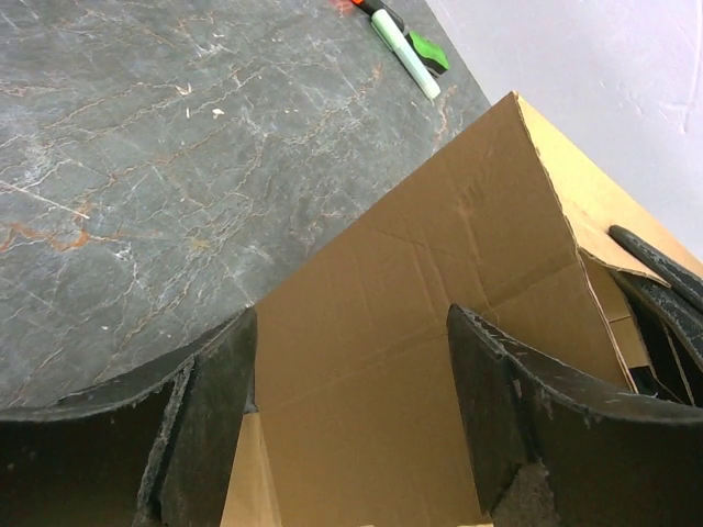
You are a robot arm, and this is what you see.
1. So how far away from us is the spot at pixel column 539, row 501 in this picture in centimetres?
approximately 7.7 cm
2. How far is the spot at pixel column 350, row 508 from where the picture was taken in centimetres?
approximately 17.0 cm
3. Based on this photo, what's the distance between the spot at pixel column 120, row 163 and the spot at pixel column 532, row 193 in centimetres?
approximately 21.3 cm
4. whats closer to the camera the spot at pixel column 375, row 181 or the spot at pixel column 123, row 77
the spot at pixel column 123, row 77
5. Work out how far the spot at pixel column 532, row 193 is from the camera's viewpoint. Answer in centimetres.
approximately 13.1 cm
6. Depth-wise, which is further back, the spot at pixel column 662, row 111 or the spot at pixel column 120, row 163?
the spot at pixel column 662, row 111
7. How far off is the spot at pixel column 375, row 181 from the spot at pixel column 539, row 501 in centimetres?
approximately 32.9 cm
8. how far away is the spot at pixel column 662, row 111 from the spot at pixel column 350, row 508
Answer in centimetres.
approximately 67.0 cm
